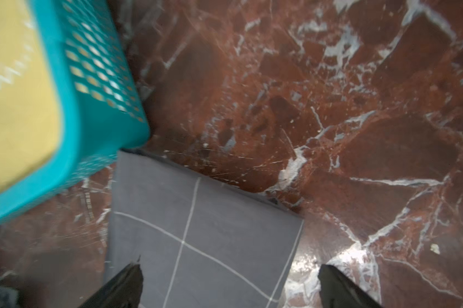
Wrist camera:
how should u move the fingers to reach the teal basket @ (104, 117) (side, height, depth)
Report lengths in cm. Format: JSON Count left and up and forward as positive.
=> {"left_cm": 9.2, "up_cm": 5.7, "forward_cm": 7.1}
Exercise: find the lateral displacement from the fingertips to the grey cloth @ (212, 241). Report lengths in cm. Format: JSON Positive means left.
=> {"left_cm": 1.8}
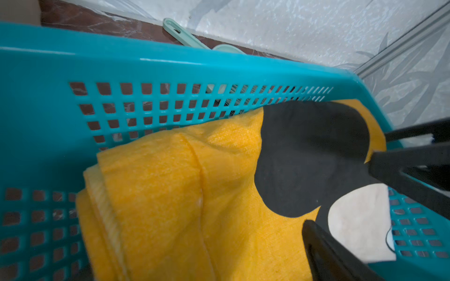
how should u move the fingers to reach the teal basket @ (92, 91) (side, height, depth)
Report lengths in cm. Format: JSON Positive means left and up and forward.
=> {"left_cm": 7.0, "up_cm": 7.2, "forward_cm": 2.4}
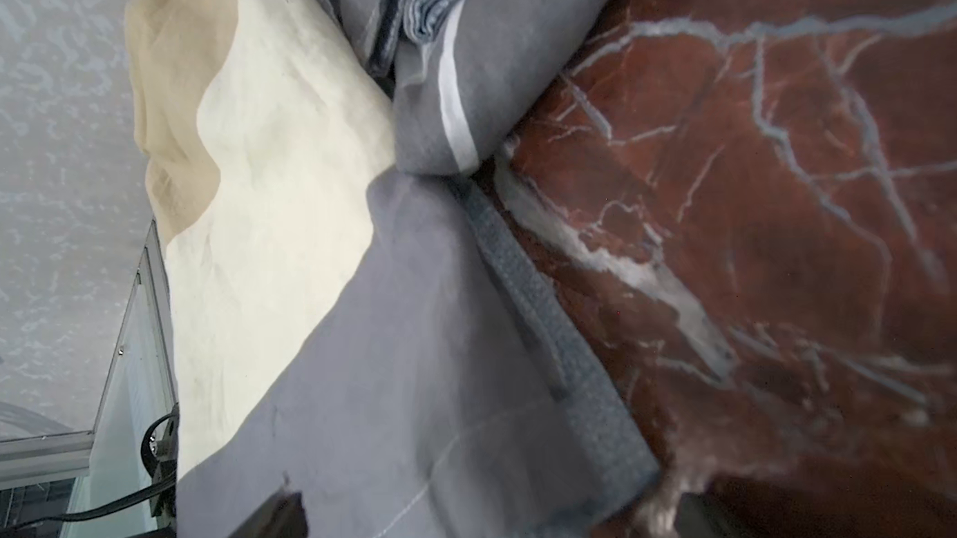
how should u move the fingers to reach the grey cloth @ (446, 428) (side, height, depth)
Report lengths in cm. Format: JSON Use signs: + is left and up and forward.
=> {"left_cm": 1.1, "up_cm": 0.2, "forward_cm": 1.8}
